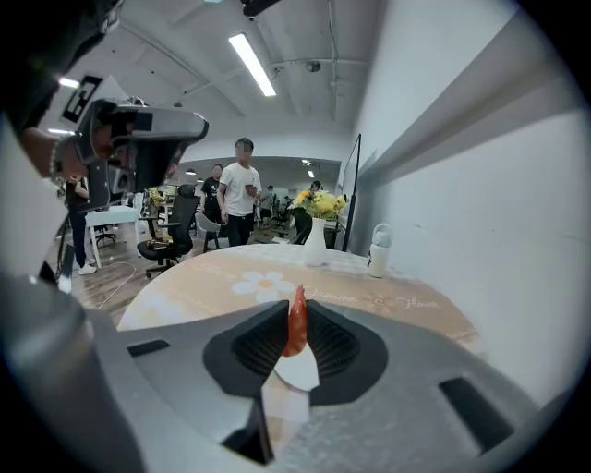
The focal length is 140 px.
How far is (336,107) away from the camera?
2.10 m

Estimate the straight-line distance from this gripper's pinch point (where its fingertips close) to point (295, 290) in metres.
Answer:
0.30

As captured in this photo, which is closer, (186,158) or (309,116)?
(309,116)

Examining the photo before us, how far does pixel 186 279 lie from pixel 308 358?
15.27 inches

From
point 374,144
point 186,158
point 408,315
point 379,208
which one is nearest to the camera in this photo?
point 408,315

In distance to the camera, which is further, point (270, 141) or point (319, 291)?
point (270, 141)

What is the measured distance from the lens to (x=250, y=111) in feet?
9.43

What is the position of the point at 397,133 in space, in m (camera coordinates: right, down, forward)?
(0.597, -0.597, 0.610)

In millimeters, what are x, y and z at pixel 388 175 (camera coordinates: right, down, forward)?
(833, -531, 1081)

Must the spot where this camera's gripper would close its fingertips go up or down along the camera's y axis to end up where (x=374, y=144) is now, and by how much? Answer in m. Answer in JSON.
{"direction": "up", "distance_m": 0.877}

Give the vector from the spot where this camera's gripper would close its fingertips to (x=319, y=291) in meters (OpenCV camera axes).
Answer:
(0.074, 0.118, 0.290)

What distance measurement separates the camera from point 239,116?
3.04 m

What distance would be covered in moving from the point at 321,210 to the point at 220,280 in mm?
440

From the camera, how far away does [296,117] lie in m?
2.76

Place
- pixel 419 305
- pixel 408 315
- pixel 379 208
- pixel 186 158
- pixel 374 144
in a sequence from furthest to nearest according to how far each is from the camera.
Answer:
1. pixel 186 158
2. pixel 379 208
3. pixel 374 144
4. pixel 419 305
5. pixel 408 315

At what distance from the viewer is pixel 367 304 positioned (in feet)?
1.12

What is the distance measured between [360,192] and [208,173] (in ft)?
20.03

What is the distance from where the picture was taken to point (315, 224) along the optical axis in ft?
1.86

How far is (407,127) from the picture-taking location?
48.9cm

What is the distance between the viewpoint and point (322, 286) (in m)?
0.42

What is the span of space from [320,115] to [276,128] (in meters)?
1.10

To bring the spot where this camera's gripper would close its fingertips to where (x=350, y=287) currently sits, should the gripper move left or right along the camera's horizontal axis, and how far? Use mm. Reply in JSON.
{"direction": "right", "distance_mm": 185}

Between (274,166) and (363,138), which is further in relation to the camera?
(274,166)

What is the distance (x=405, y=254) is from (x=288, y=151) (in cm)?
315.0

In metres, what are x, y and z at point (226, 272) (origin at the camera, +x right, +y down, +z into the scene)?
(-0.236, 0.127, 0.435)

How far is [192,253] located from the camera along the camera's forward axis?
222.6 cm

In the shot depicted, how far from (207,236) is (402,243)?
182.4 centimetres
